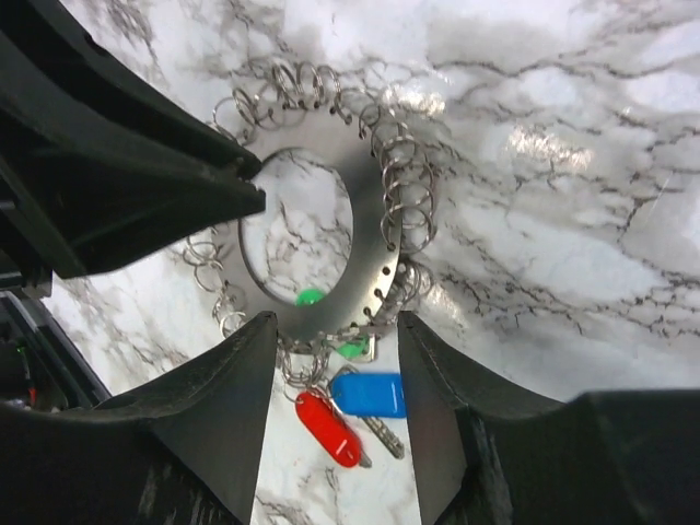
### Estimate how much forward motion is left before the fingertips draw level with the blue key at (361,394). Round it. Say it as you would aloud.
One centimetre.

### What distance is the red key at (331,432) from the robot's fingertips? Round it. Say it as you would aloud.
Eleven centimetres.

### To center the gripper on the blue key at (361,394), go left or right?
Right.

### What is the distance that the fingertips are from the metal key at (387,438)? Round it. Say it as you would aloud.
Ten centimetres.

